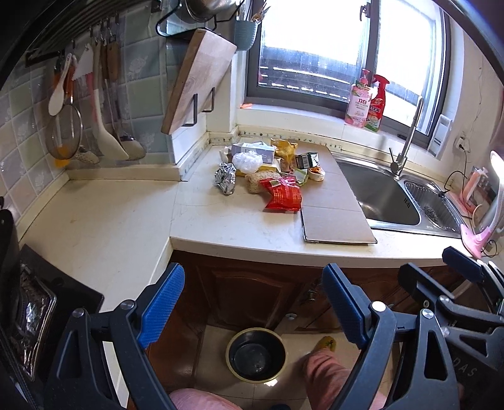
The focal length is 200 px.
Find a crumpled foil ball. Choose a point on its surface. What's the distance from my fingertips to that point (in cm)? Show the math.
Where the fingertips would meet: pixel (250, 265), depth ≈ 13.1 cm
Crumpled foil ball: pixel (226, 179), depth ≈ 42.1 cm
Ahead = object depth − fingertip depth = 42.1 − 13.1 = 29.0 cm
Right of the fingertips ≈ -5.4 cm
Down from the fingertips ≈ -11.1 cm
Straight-line distance = √(ahead² + right² + down²) = √(29.0² + (-5.4)² + (-11.1)²) = 31.5 cm
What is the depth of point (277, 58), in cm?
64.7
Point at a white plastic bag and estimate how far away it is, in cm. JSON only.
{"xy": [247, 161], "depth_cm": 42.0}
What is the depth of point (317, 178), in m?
0.49
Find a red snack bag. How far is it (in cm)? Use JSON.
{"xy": [283, 196], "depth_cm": 39.2}
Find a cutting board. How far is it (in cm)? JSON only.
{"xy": [197, 77], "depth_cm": 31.2}
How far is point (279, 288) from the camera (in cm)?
44.6
